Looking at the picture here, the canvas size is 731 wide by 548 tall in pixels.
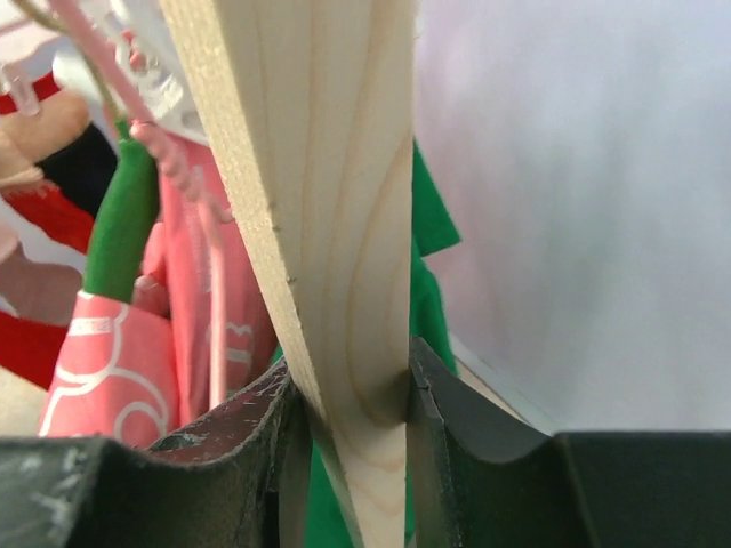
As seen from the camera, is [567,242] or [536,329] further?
[536,329]

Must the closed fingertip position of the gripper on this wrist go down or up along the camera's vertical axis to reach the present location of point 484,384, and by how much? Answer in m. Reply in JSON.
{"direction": "down", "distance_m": 0.117}

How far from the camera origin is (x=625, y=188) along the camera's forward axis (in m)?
0.376

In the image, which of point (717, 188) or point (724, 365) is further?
point (724, 365)

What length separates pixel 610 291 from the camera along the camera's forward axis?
43.3 cm

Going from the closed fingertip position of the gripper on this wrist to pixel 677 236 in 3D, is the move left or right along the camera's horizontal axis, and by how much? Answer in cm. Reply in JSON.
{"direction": "right", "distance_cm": 23.3}

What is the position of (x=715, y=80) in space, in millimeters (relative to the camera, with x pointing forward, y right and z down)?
(298, 217, -120)

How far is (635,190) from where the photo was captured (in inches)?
14.56

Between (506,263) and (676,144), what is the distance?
21.6cm

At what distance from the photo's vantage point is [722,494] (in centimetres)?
3.0

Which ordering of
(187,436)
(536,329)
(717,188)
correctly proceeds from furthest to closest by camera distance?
(536,329)
(717,188)
(187,436)

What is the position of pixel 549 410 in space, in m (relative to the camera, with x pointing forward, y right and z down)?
(0.579, 0.220, 0.162)

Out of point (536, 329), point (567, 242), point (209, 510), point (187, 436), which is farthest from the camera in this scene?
point (536, 329)

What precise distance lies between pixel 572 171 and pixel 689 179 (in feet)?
0.295

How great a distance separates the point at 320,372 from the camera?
0.098 m

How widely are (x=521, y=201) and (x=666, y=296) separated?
150 mm

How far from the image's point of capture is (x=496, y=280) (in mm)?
549

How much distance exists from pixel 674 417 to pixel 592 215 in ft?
0.672

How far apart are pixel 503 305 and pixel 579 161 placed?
207mm

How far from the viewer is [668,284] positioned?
0.385 m

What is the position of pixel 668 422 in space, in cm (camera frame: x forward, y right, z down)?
(44.8, 28.3, 13.9)

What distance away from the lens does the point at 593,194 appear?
0.401 metres

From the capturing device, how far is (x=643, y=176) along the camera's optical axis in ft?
1.180

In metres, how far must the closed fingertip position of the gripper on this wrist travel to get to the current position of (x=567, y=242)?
0.353

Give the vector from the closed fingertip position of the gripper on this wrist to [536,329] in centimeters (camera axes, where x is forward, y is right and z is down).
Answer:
(38.4, 18.7, 3.9)

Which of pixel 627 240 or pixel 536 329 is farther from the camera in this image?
pixel 536 329
